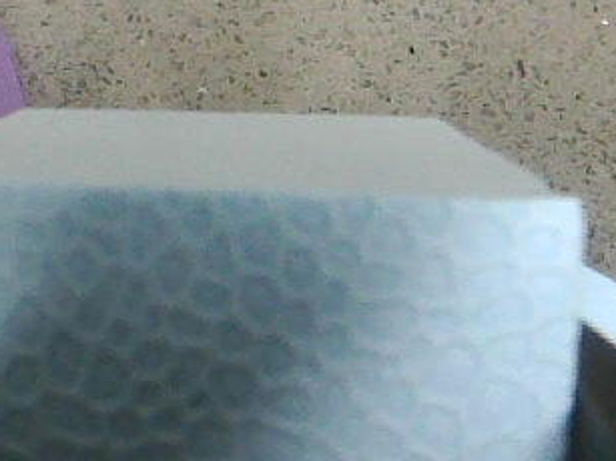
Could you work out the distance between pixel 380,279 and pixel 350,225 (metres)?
Approximately 0.005 metres.
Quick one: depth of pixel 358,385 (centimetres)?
8.5 centimetres or so.
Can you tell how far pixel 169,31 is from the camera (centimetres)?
30.1 centimetres or so.
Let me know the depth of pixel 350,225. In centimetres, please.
Estimated at 8.2 centimetres.
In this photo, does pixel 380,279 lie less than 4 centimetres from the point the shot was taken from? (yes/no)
no
